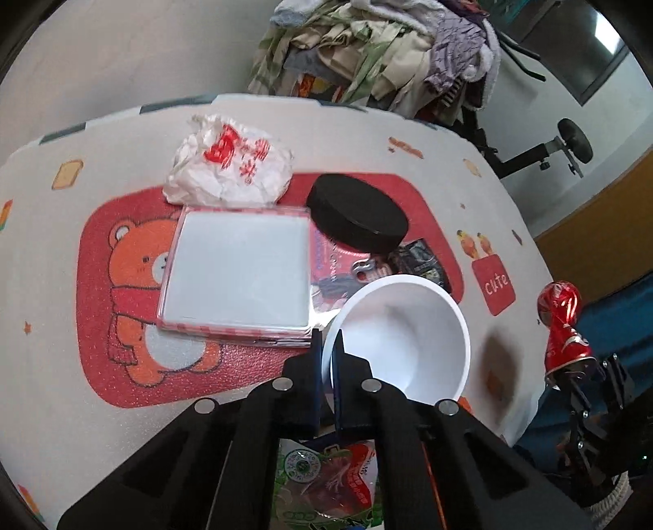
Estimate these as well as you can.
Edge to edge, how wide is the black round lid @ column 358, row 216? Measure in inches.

~3.3 in.

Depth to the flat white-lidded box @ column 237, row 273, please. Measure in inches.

~6.6 in.

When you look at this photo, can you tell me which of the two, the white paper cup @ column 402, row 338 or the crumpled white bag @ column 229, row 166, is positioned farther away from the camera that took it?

The crumpled white bag.

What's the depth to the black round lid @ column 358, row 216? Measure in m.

~0.189 m.

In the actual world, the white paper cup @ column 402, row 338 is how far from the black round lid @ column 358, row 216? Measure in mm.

~97 mm.

